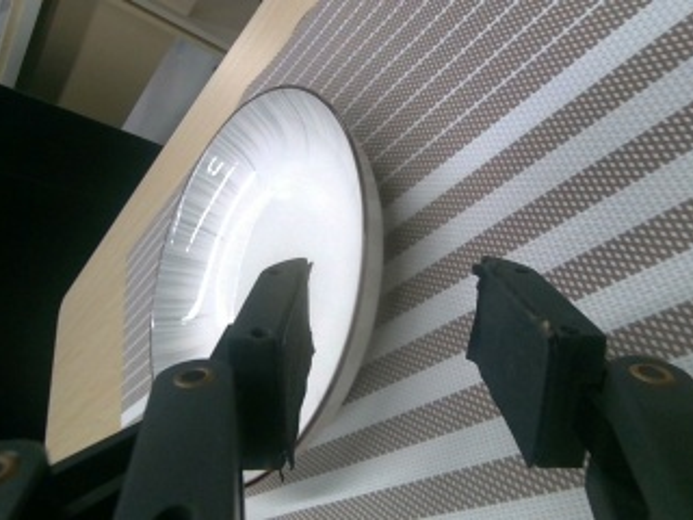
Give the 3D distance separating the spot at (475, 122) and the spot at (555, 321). approximately 11.8 centimetres
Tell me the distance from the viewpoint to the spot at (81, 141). approximately 135.1 centimetres
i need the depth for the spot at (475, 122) approximately 17.1 centimetres
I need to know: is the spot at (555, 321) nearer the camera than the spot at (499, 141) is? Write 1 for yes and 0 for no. 1
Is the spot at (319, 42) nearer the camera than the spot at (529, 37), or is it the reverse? the spot at (529, 37)
